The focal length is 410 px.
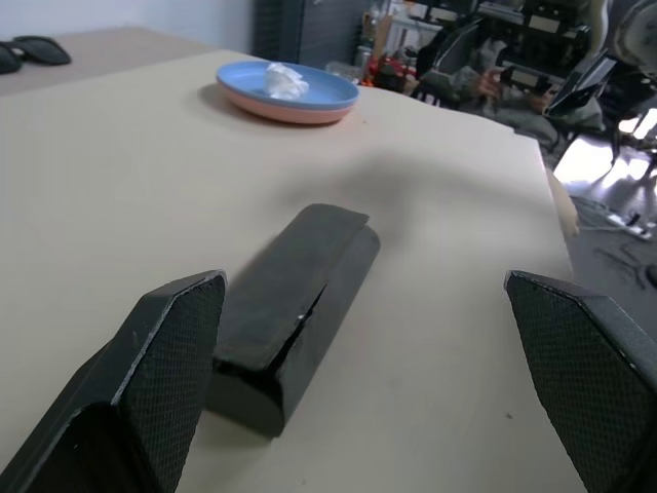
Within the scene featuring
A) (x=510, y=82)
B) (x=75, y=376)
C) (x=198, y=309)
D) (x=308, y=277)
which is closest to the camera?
(x=75, y=376)

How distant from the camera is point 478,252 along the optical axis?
0.331 meters

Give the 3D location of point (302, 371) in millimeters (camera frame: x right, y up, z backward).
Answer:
(-12, -54, -180)

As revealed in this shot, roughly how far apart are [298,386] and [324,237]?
97mm

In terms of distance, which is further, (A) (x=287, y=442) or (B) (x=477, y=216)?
(B) (x=477, y=216)

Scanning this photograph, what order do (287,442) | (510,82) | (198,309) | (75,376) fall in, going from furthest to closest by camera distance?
1. (510,82)
2. (287,442)
3. (198,309)
4. (75,376)

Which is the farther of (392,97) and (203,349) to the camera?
(392,97)

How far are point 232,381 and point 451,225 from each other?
25.8 cm

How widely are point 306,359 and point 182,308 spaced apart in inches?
4.61

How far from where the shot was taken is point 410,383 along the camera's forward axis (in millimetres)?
210

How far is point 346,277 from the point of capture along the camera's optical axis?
23.4cm

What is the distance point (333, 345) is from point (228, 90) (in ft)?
1.225

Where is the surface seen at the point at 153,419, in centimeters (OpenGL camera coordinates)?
(-2.8, -2.7, -6.3)

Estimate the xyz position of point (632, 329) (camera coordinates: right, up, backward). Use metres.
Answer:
(0.051, -0.013, -0.067)

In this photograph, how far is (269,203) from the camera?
1.086 feet

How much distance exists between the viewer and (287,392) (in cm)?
16.5

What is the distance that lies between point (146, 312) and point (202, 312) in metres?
0.016

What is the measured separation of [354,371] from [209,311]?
13.8 cm

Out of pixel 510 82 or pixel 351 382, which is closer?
pixel 351 382

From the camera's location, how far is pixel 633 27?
0.308 m

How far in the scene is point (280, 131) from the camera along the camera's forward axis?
0.470m

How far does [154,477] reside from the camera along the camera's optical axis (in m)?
0.062

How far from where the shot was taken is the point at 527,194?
450mm
